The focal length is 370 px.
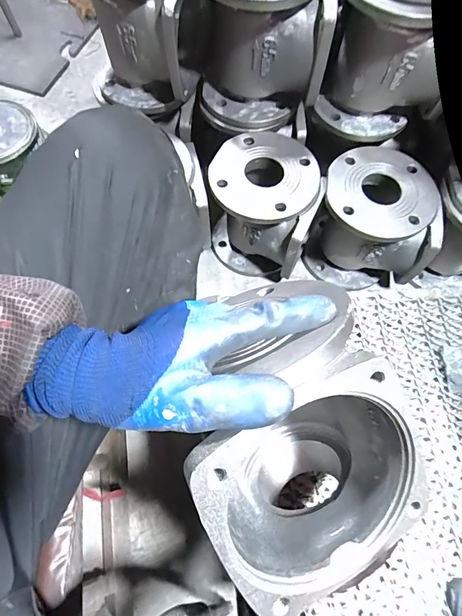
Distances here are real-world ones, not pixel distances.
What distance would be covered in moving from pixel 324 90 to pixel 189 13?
25.2cm

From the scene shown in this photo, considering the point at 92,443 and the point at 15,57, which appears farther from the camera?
the point at 15,57

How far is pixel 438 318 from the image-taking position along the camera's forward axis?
1.703 feet

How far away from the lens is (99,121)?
0.958ft

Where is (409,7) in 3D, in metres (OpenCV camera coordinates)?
(0.213, -0.359, 0.447)

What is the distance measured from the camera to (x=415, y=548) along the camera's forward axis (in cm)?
41.9

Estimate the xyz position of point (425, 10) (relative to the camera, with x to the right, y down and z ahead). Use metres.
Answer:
(0.230, -0.351, 0.442)

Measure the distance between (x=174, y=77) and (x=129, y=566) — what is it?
0.76 meters

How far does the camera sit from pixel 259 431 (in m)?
0.41

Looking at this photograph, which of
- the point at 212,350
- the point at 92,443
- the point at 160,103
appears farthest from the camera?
the point at 160,103

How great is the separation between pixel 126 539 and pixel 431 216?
68.5 centimetres

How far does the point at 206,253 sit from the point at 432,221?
0.40m

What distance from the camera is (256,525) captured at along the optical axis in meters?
0.29

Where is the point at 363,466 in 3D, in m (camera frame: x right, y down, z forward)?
(0.110, 0.132, 0.312)

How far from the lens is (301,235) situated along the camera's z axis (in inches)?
23.37

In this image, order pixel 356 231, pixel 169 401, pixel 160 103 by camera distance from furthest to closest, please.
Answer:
pixel 160 103 → pixel 356 231 → pixel 169 401

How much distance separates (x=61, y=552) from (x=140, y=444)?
0.27 metres

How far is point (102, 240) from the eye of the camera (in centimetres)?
29.4

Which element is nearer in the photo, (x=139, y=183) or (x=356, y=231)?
(x=139, y=183)

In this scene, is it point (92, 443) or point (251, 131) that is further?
point (251, 131)

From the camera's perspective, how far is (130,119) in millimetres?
298

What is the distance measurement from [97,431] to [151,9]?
0.54 m

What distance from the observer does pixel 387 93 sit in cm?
57.3
